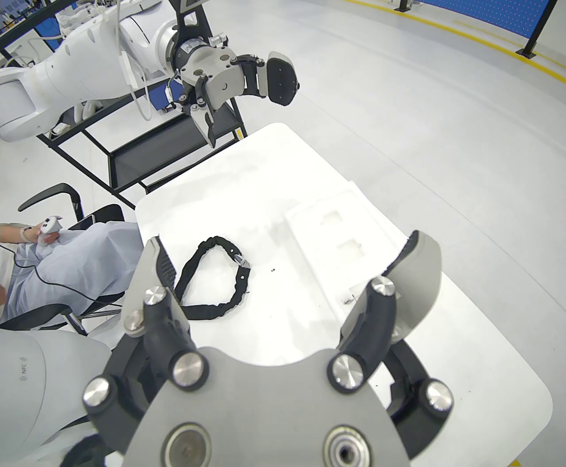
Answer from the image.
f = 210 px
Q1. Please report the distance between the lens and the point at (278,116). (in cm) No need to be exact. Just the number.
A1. 180

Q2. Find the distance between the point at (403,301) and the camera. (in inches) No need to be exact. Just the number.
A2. 3

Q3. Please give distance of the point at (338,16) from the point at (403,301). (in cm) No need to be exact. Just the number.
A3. 380

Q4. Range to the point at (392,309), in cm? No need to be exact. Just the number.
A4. 7

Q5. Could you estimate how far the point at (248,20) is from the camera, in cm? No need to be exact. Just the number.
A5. 301

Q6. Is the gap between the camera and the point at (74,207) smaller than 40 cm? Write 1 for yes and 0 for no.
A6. 0

